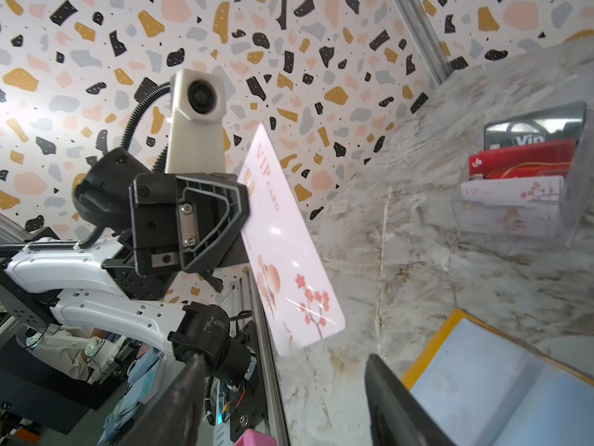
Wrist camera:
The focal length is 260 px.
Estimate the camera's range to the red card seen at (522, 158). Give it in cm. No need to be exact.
29 cm
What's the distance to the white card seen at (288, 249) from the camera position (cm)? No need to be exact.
10 cm
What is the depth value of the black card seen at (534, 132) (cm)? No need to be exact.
30 cm
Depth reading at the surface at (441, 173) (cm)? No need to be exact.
45 cm
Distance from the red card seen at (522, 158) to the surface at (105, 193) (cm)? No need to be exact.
42 cm
